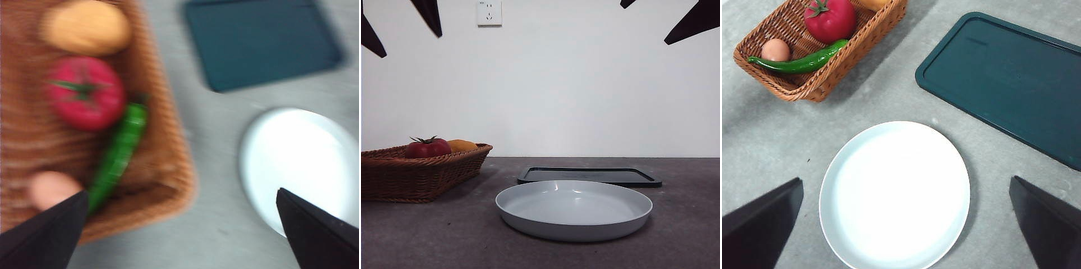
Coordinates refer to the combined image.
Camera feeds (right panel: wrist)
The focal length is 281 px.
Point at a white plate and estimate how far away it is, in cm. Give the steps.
Location: (894, 194)
Edges: (819, 194), (970, 194)
Size in the image = 970 - 819 = 151 px
Real size ≈ 18.4 cm
Distance = focal length × real size / size in the image = 281 × 18.4 / 151 = 34.2 cm
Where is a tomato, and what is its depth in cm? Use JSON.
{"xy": [831, 17], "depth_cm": 43.5}
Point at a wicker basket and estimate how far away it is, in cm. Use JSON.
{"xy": [860, 38], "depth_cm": 40.9}
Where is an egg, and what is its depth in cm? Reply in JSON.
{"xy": [775, 50], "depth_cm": 46.7}
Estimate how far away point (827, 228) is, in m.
0.332
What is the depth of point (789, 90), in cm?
39.1
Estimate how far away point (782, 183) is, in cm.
39.7
